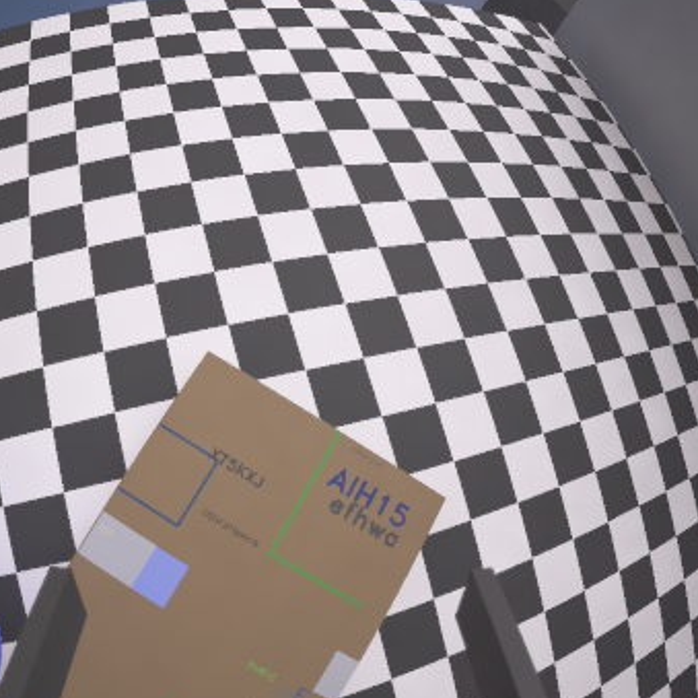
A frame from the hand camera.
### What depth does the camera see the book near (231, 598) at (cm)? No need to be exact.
20cm.

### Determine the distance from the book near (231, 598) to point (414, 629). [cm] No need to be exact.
9cm.

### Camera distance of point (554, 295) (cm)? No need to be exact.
33cm.

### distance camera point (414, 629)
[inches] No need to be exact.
9in.

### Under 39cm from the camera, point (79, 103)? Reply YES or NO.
YES.

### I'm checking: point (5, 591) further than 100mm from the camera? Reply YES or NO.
YES.

